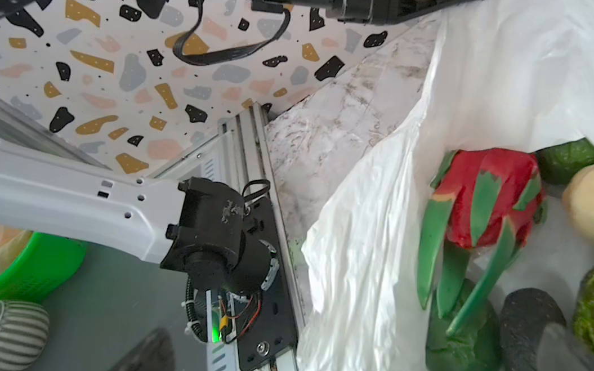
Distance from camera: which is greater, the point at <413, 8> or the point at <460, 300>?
The point at <460, 300>
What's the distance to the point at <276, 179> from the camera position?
Around 580 mm
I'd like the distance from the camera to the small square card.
Not in frame
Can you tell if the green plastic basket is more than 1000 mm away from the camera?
No
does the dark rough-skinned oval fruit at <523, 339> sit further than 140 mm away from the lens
Yes
